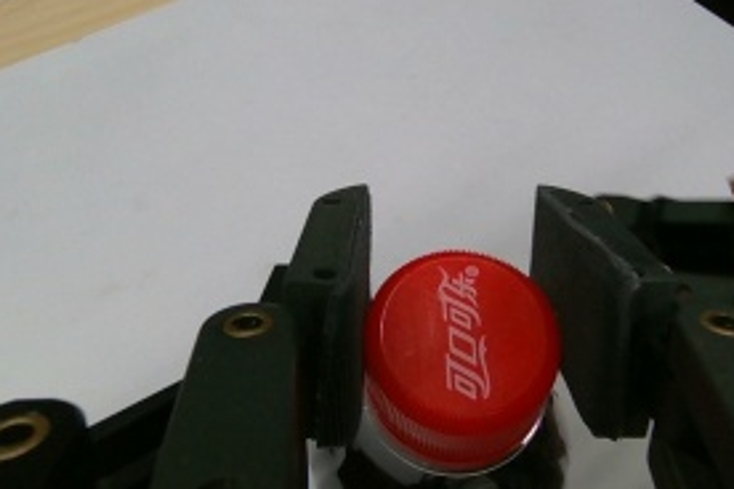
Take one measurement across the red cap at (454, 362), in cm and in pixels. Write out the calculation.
Physical size ≈ 2.9 cm
Edges: (365, 362), (557, 362)
Size in the image = 557 - 365 = 192 px
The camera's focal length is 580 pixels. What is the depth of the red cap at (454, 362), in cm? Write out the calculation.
Depth = focal length * physical size / size in the image = 580 * 2.9 / 192 = 8.8 cm
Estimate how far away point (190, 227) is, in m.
0.30
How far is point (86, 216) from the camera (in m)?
0.30
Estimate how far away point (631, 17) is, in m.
0.43
